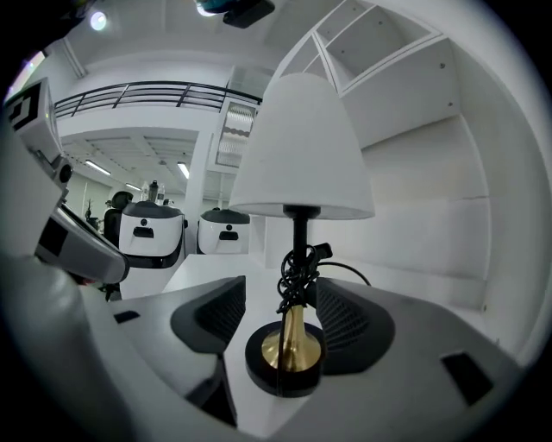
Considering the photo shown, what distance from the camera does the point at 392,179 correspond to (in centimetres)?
33.0

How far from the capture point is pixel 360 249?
427mm

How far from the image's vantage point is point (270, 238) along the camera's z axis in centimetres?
60.0

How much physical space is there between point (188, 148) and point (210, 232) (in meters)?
2.69

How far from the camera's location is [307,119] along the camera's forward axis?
0.308 ft

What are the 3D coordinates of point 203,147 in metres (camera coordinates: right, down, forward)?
(-1.170, -1.114, 1.743)

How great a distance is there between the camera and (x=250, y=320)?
0.746ft

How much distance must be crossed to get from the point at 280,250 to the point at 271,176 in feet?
1.83

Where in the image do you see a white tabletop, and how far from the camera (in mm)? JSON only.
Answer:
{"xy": [194, 277], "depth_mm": 391}

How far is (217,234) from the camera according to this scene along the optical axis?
1.11 meters

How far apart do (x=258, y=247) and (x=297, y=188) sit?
82.8 centimetres

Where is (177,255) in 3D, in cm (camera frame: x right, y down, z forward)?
(-87.4, 33.2, 95.0)

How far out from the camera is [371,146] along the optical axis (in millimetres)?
392

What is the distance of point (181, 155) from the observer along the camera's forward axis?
9.038 feet

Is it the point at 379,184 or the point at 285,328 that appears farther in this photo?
the point at 379,184

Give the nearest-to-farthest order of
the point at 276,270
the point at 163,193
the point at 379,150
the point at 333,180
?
the point at 333,180 < the point at 379,150 < the point at 276,270 < the point at 163,193

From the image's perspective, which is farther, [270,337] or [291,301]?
[270,337]

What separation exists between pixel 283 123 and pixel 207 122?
8.312 ft
